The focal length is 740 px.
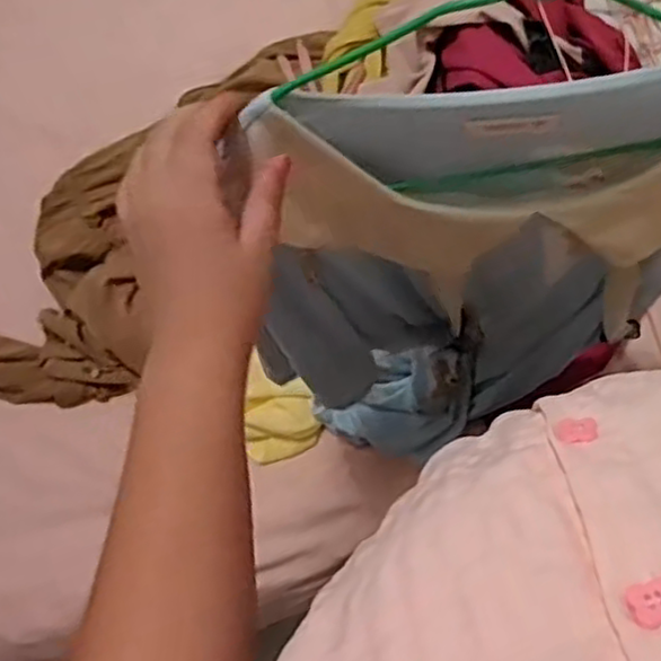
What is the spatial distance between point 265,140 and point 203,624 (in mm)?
242

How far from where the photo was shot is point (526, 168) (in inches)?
17.89

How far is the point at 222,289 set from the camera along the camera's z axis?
1.290 ft

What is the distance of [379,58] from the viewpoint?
0.887 metres

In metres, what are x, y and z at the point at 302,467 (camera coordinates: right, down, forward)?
(-0.018, 0.154, 0.891)

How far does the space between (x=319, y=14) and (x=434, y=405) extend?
558mm

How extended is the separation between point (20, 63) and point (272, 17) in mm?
307

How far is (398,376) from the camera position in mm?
826

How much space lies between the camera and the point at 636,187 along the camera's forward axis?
1.461 ft

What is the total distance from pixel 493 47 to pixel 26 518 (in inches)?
28.82

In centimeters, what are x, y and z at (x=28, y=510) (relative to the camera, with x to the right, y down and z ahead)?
(-31.2, 19.6, 94.6)

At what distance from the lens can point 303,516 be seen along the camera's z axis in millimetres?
897

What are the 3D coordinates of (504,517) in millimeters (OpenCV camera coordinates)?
(62, 65, 254)

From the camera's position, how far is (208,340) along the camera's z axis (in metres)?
0.393

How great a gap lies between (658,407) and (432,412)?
1.767ft

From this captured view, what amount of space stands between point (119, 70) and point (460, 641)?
963mm

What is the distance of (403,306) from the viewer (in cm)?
62.1

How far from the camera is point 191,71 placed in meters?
1.034
